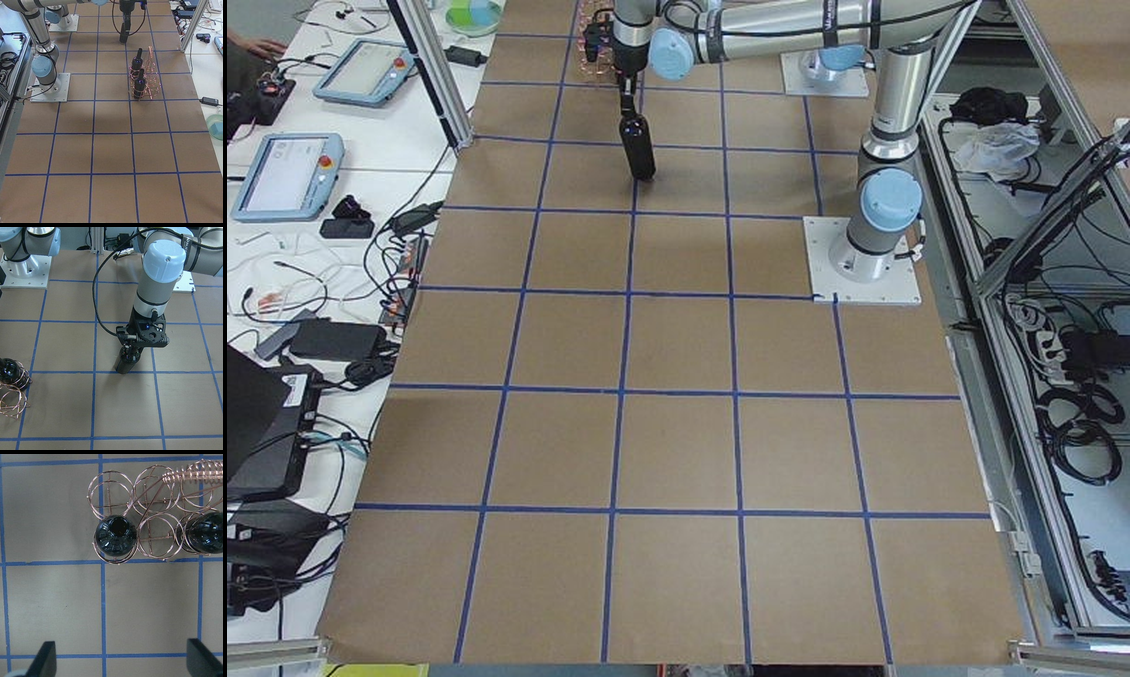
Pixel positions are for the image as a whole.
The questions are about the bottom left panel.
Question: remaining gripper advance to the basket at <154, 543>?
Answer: 36.9 centimeters

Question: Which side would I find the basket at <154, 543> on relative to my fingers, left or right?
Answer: Right

